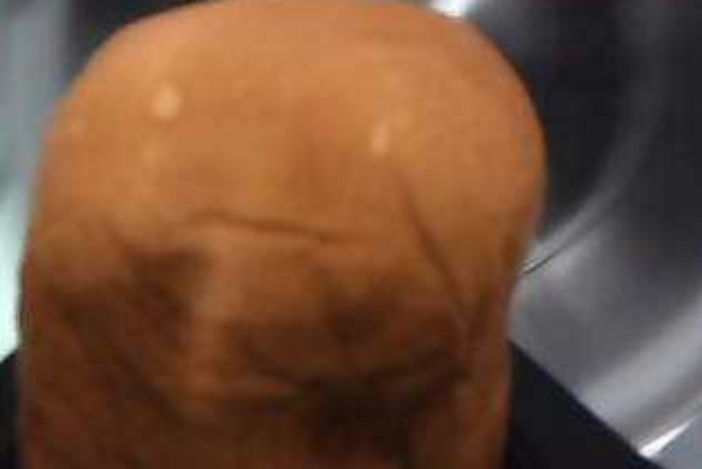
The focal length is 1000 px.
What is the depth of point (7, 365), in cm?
10.2
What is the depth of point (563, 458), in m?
0.083
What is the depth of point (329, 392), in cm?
7.5
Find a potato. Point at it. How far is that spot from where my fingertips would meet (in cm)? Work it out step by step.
Where the fingertips would meet: at (256, 335), depth: about 12.3 cm
Potato: at (276, 301), depth: about 7.6 cm
Ahead = object depth - fingertip depth = 7.6 - 12.3 = -4.7 cm
Right of the fingertips: about 0.1 cm
Down from the fingertips: about -1.4 cm
Distance = sqrt(ahead^2 + right^2 + down^2) = sqrt((-4.7)^2 + 0.1^2 + (-1.4)^2) = 4.9 cm
